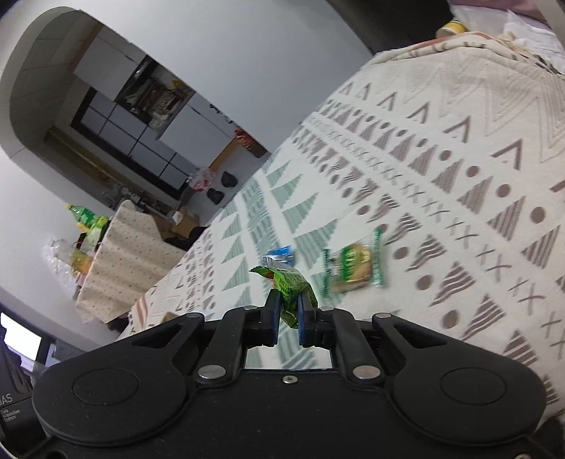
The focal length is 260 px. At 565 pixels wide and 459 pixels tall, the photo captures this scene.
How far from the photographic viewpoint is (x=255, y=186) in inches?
24.15

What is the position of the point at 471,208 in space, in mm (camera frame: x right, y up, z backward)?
(174, 24, -209)

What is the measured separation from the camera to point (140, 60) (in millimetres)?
1897

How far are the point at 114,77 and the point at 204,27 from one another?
170.1 cm

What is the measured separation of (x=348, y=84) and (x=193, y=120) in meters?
2.273

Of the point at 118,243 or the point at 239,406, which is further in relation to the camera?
the point at 118,243

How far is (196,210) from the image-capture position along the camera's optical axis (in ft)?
7.978

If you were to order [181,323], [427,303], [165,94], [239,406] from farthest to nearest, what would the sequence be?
[165,94], [427,303], [181,323], [239,406]

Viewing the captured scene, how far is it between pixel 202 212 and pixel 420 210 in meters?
2.237

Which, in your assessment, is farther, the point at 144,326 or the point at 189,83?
the point at 189,83

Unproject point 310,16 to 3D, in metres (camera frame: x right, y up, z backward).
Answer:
(0.118, 1.197, -1.091)

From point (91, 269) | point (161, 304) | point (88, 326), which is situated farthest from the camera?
point (88, 326)

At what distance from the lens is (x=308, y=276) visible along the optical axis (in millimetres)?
336

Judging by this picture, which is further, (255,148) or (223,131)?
(223,131)

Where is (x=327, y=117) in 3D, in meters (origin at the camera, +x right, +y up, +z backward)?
(0.079, 0.243, -0.510)

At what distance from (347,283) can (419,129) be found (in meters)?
0.231

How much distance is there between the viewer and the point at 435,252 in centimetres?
22.2

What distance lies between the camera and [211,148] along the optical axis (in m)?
2.566

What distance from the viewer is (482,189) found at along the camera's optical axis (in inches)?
8.10

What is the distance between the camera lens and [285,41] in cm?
115.9

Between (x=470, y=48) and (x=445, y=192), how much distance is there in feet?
0.764

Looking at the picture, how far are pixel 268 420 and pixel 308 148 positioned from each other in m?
0.509

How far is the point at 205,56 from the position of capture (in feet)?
3.668
